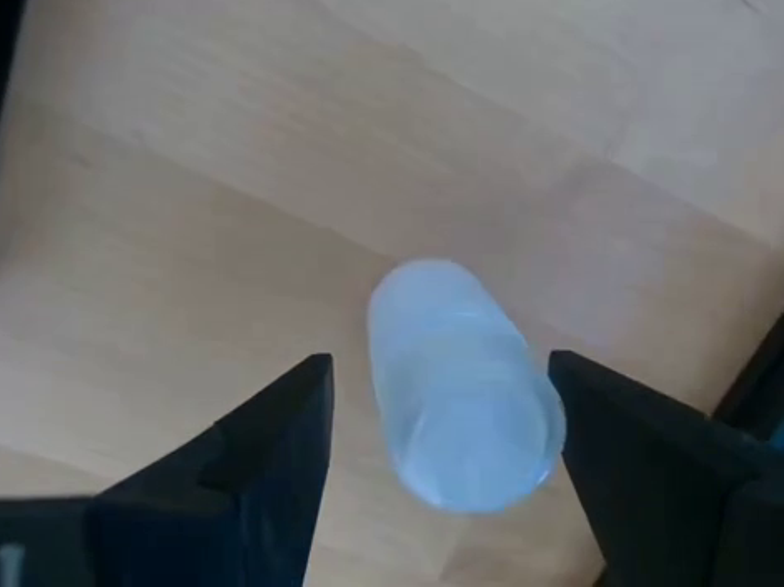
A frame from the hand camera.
how far from the lone white-capped bottle at (460,388) are the gripper tips right now
Answer: 17 millimetres
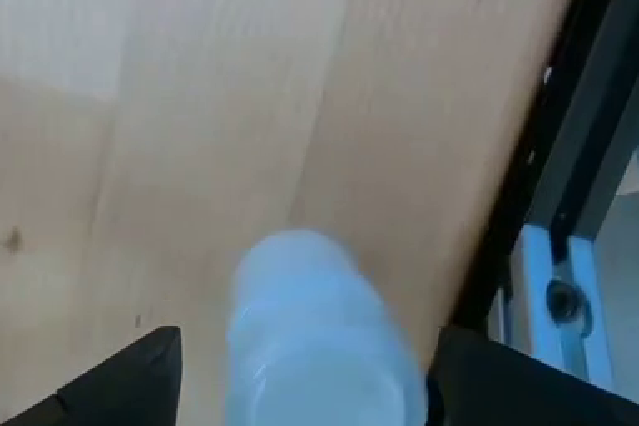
how far from the white-topped medicine bottle at (321,380) are the gripper tips right now
Answer: 28 millimetres
